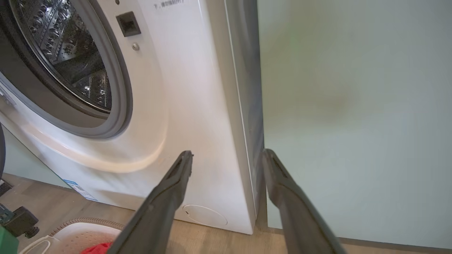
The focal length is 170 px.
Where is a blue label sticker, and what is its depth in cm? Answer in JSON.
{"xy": [79, 188], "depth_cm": 54.7}
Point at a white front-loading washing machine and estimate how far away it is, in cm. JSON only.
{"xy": [197, 106], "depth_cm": 20.9}
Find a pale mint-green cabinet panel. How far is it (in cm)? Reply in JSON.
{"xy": [353, 106], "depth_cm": 16.9}
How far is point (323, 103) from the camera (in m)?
0.175
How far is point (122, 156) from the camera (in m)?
0.370
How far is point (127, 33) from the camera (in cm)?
19.1
